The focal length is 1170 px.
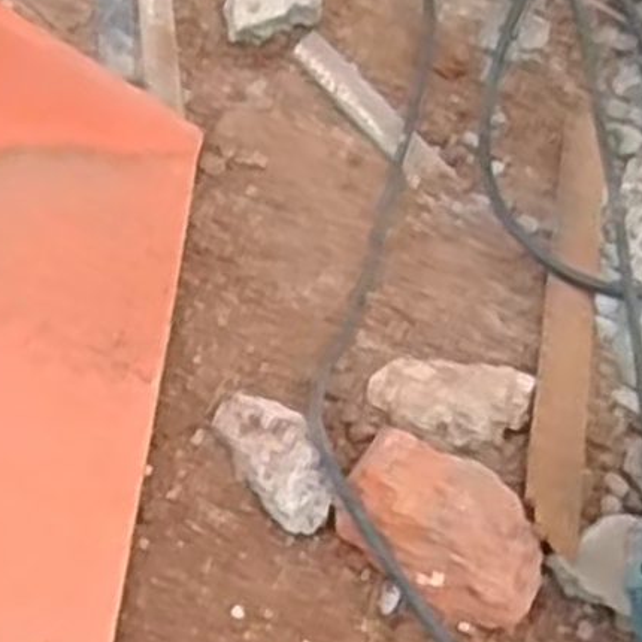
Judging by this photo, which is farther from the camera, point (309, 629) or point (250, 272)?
point (250, 272)

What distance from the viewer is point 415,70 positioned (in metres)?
0.773

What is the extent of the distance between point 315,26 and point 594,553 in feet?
1.307

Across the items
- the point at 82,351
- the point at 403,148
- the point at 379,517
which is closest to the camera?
the point at 379,517

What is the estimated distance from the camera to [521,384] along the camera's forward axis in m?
0.642

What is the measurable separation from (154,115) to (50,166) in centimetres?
7.8

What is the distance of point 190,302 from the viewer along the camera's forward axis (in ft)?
2.325

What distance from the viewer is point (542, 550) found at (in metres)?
0.599

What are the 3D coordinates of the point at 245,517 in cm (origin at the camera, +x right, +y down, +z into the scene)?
(-4.1, 10.7, 63.4)

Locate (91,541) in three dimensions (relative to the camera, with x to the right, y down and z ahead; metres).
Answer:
(-0.120, 0.116, 0.603)

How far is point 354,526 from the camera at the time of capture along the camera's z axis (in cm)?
60.4

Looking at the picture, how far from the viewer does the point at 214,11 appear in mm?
797

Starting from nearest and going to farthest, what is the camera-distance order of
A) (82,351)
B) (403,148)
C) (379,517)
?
1. (379,517)
2. (82,351)
3. (403,148)

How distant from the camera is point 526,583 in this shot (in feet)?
1.916

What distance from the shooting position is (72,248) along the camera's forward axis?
0.691m

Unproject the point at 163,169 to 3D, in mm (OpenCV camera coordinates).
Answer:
(-97, -93, 715)

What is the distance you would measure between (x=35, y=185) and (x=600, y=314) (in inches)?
13.67

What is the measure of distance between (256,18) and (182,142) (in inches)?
3.88

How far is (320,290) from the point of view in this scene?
717 mm

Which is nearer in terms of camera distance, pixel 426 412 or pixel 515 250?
pixel 426 412

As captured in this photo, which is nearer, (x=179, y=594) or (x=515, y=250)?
(x=179, y=594)

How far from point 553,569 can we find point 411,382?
12.4 cm

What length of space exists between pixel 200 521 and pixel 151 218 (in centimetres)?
18.7
